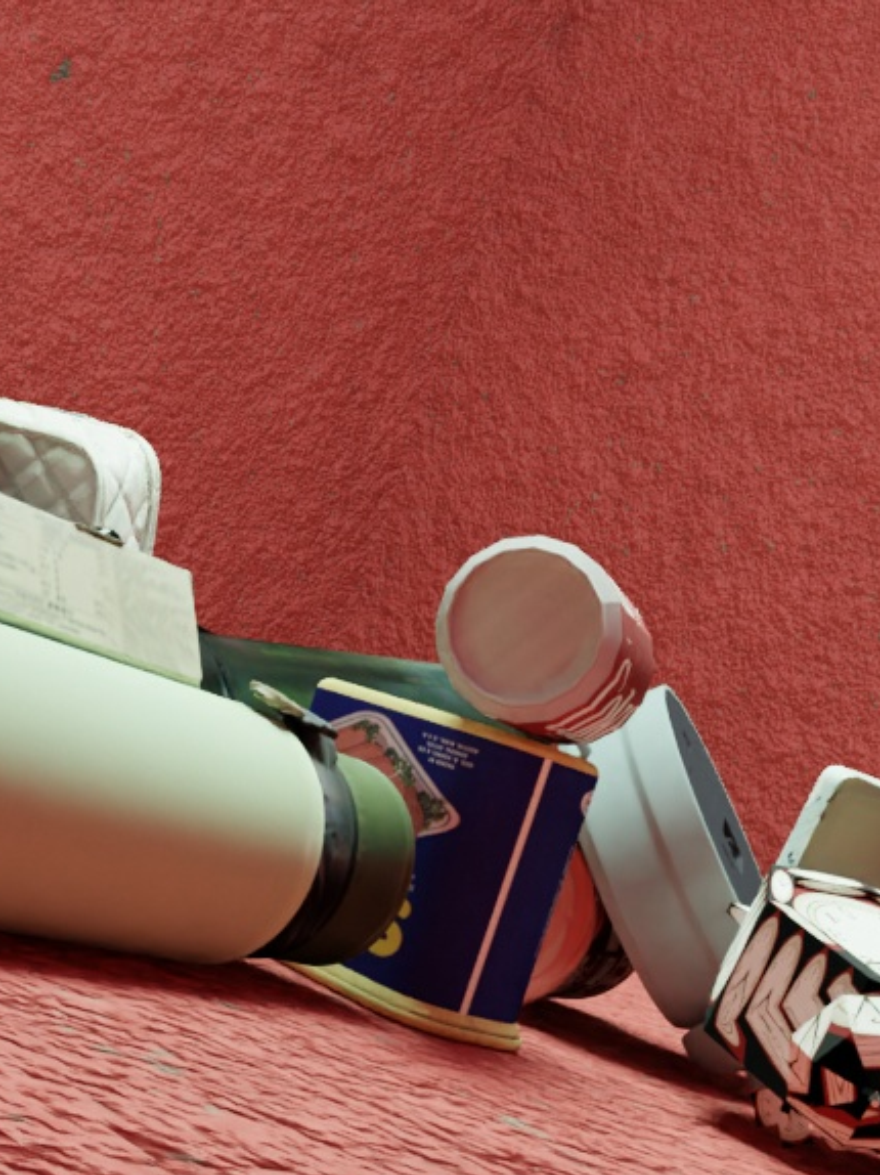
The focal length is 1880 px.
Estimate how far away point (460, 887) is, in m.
0.583
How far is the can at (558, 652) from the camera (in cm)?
57.0
